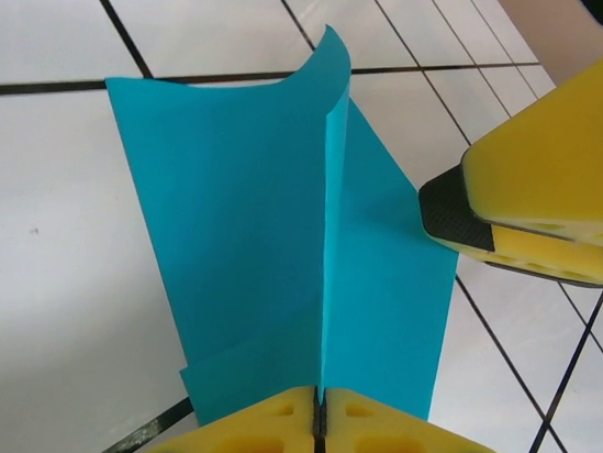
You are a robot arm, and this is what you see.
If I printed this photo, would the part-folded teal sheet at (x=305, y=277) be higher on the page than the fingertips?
Yes.
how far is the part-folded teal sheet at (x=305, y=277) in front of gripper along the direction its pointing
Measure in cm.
5.9 centimetres.
